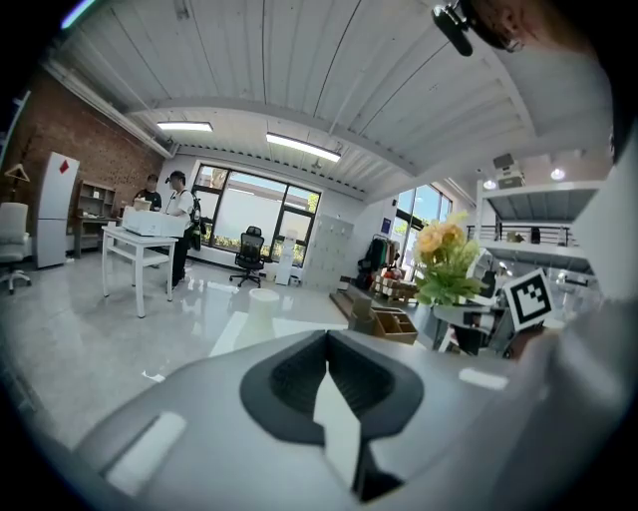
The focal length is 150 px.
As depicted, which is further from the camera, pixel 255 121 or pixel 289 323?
pixel 255 121

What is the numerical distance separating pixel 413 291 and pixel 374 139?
3.241 metres

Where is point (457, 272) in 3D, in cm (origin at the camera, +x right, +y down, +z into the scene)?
(21.5, 2.8, 19.2)

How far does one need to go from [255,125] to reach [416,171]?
2891 millimetres

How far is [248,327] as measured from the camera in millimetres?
271

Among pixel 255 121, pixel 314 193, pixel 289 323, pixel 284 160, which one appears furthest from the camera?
pixel 314 193

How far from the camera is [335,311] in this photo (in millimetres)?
2612

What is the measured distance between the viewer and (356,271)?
4.131 m

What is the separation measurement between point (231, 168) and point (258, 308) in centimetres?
450.0

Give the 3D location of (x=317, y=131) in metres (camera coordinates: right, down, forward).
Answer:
(-0.067, -1.738, 1.752)

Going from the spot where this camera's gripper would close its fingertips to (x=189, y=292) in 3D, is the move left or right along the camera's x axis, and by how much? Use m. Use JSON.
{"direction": "left", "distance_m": 1.944}

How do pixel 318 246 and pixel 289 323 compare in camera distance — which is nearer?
pixel 289 323

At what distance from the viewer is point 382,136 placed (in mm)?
1765

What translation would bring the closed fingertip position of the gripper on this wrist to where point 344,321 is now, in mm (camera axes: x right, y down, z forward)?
(349, 1018, 2191)

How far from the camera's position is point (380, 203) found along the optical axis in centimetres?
416.7

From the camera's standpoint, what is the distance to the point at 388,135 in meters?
1.707

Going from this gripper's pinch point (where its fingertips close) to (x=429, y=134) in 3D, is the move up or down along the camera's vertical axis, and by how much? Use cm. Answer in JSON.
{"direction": "up", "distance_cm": 164.2}

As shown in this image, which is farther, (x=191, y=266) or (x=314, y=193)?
(x=314, y=193)

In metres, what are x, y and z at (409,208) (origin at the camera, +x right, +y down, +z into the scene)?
(2.851, -1.561, 4.428)

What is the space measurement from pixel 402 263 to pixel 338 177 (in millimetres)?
3331

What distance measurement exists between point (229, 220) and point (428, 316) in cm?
518.2

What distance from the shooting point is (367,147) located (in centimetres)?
190.7

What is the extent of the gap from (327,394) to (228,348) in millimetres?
273

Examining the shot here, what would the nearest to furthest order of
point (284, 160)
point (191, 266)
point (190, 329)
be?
point (190, 329), point (191, 266), point (284, 160)

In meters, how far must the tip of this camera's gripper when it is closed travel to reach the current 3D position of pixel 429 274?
0.199

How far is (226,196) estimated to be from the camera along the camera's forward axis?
3.434 m

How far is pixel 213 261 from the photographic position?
10.705ft
